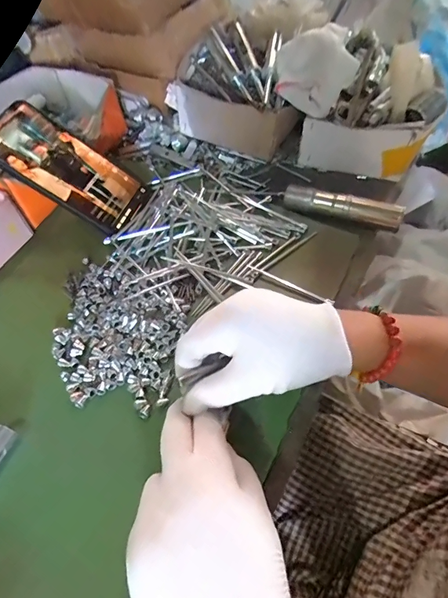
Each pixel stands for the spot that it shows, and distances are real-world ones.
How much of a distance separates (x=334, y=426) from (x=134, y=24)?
496mm

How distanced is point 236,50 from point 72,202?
0.27 meters

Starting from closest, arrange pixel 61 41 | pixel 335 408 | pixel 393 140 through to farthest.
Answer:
pixel 393 140
pixel 335 408
pixel 61 41

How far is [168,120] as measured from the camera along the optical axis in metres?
0.50

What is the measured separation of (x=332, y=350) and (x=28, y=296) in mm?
294

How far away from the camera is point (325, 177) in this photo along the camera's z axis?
453 mm

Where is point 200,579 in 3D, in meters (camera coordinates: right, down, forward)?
(-0.012, 0.143, 0.194)

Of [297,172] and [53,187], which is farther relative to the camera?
[297,172]

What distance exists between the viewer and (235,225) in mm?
391

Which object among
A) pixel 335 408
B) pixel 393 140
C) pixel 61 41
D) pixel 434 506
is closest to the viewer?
pixel 434 506

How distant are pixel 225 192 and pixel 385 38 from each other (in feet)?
2.20

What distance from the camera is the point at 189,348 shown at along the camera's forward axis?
264mm

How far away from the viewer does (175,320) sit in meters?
0.34

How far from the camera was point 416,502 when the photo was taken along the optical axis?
14.24 inches

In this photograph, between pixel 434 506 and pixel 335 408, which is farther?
pixel 335 408

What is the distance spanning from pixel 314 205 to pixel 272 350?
20.6cm

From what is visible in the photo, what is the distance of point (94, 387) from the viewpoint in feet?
1.03

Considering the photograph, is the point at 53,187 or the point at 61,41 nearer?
the point at 53,187

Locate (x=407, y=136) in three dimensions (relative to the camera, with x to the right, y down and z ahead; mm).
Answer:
(192, -170, 393)

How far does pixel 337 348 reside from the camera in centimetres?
24.6

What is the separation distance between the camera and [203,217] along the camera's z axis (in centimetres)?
38.1

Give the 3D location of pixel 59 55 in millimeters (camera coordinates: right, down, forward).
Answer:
(-221, -327, 512)

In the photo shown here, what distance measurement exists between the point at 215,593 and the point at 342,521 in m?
0.25
